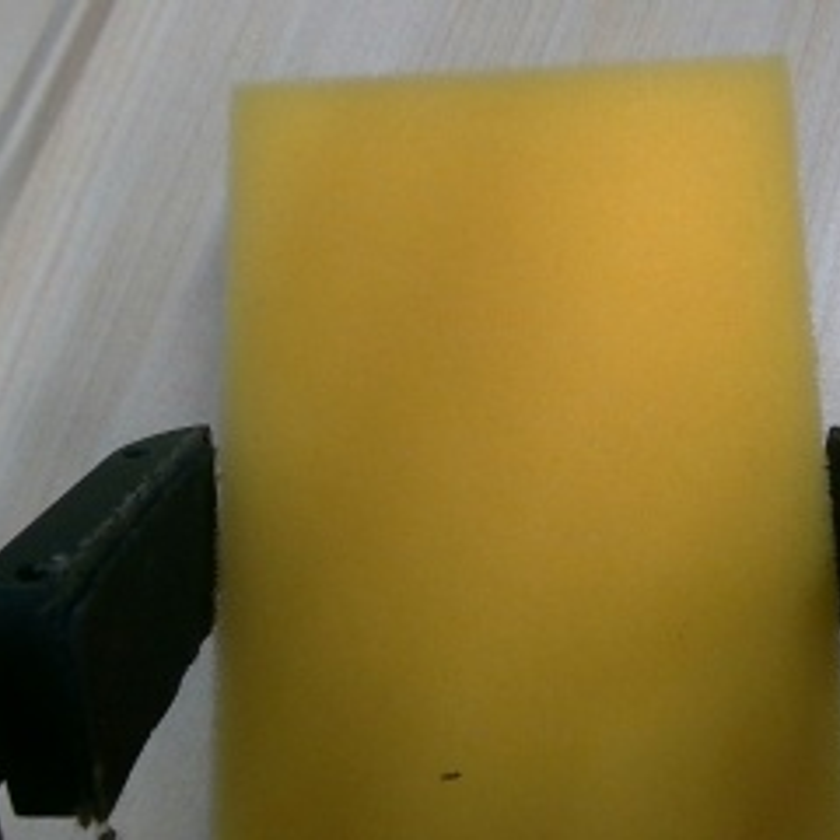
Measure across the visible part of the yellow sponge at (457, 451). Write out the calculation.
Actual size ≈ 6.6 cm
Opposite edges: (222, 451), (820, 451)
Size in pixels = 820 − 222 = 598 px
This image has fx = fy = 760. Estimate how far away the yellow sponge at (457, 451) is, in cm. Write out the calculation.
Depth = focal length × actual size ÷ size in pixels = 760 × 6.6 ÷ 598 = 8.4 cm
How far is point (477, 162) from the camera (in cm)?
9.2
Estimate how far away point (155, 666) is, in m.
0.077
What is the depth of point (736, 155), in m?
0.090
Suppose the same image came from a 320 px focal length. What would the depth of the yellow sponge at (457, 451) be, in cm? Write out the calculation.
Depth = focal length × actual size ÷ size in pixels = 320 × 6.6 ÷ 598 = 3.5 cm
